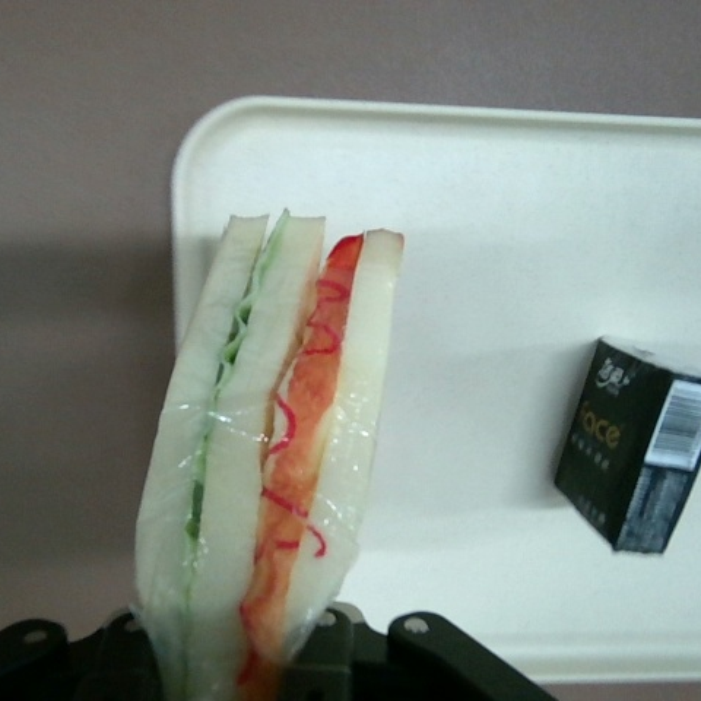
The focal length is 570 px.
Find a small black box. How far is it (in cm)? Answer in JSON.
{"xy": [638, 443], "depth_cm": 20.8}
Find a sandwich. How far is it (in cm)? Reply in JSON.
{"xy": [275, 468], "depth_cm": 11.5}
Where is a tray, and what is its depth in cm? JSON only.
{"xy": [507, 192], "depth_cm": 23.1}
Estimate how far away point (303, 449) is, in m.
0.12
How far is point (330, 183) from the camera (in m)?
0.23
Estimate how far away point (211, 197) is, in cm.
22.6
